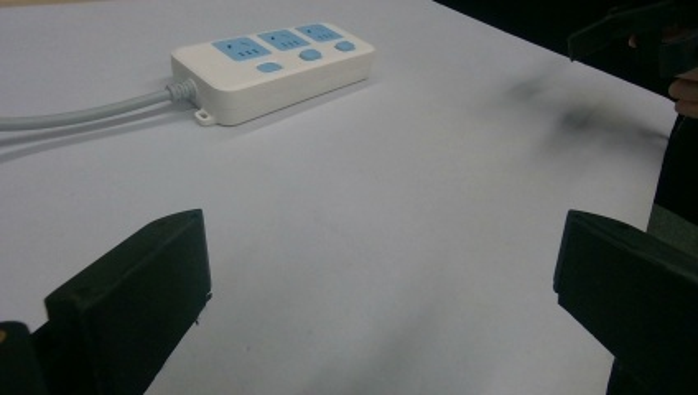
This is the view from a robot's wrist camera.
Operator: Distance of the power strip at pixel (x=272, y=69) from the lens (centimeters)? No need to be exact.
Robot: around 26 cm
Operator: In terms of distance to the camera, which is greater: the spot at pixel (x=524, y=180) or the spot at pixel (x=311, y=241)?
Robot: the spot at pixel (x=524, y=180)
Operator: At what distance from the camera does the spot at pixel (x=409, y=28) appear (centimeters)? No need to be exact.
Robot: around 47 cm
